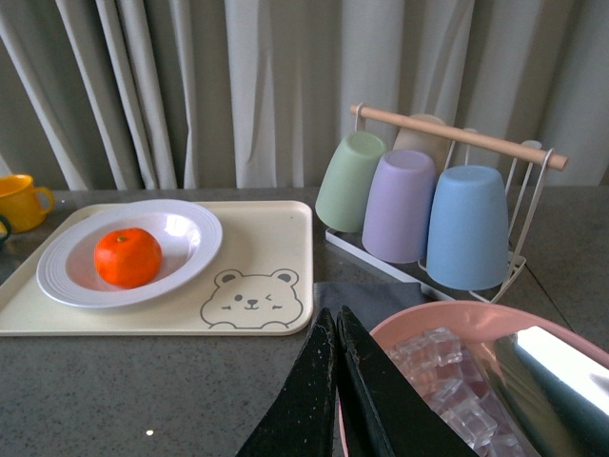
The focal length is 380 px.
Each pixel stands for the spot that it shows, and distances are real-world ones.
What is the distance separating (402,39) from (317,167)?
240 mm

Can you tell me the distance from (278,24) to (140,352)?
45.1cm

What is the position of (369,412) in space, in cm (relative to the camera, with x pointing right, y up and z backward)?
(1.2, -3.2, -6.7)

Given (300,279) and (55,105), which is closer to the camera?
(300,279)

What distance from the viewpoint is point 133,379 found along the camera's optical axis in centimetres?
35.3

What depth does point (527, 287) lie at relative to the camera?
453 millimetres

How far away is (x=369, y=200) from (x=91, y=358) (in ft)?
1.068

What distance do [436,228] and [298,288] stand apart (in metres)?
0.175

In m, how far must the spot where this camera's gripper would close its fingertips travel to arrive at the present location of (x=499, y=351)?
0.253

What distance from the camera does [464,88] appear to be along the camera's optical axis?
22.70 inches

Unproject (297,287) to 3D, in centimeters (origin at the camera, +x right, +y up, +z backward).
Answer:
(-0.9, -6.5, -45.3)

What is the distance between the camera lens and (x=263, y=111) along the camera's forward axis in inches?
23.21

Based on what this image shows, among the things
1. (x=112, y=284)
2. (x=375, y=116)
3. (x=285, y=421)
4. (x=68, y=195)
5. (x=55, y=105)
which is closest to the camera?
(x=285, y=421)

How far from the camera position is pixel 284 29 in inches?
20.69

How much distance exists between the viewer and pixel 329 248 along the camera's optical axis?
52.5cm

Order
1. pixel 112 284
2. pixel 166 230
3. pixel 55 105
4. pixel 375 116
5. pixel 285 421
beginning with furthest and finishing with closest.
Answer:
1. pixel 55 105
2. pixel 166 230
3. pixel 375 116
4. pixel 112 284
5. pixel 285 421

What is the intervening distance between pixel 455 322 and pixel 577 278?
0.903 feet

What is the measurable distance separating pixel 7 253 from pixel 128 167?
226 mm

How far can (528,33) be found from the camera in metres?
0.519

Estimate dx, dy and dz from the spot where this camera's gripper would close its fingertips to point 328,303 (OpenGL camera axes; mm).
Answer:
(19, -54, -315)

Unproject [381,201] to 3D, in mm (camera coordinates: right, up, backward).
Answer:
(78, 32, -387)

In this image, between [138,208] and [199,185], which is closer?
[138,208]

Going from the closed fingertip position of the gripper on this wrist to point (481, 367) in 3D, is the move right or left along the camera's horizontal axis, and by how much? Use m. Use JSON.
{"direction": "right", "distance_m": 0.131}

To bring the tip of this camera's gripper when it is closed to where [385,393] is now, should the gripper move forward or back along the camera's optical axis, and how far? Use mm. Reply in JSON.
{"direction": "back", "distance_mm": 32}

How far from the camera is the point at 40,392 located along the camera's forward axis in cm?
34.2

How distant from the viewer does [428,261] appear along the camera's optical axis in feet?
1.285

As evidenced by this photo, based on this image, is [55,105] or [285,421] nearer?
[285,421]
